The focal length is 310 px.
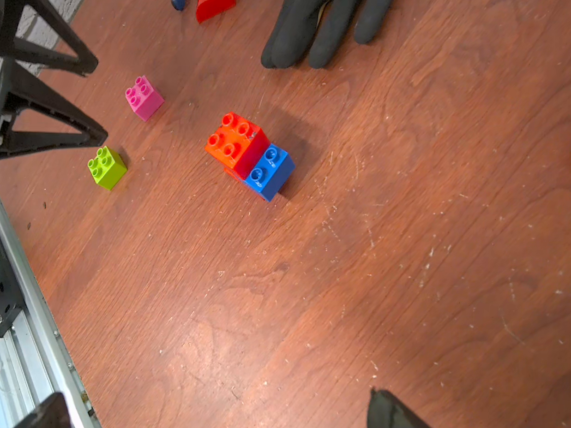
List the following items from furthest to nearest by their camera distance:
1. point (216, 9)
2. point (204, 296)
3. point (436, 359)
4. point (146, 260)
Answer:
point (216, 9), point (146, 260), point (204, 296), point (436, 359)

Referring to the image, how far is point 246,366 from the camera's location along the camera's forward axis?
21.8 cm

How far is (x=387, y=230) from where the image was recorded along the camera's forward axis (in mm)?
219

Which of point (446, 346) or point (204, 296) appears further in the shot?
point (204, 296)

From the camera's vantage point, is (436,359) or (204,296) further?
(204,296)

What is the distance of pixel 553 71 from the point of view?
22.0 centimetres

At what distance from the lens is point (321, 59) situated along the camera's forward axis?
259 millimetres

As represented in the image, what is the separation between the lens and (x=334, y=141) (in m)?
0.25

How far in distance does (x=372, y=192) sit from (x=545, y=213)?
86 mm

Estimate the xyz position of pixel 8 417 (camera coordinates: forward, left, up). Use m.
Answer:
(0.264, 0.290, -0.200)

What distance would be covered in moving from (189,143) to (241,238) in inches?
4.41

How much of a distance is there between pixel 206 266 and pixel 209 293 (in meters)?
0.02

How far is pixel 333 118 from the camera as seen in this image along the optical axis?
0.26 m

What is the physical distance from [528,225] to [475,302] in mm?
47

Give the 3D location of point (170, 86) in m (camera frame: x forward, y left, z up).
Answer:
(0.330, 0.128, 0.131)

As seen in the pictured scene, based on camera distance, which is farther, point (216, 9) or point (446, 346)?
point (216, 9)

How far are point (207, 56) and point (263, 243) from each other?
20.4 centimetres

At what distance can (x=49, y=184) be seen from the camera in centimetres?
36.1

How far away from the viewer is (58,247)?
32.0 cm

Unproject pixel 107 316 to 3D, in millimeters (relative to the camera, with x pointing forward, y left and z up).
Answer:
(269, 172, -92)

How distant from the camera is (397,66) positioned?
0.823 ft

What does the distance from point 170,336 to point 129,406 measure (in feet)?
0.22

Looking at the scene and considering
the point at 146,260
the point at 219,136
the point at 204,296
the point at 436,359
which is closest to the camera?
the point at 436,359
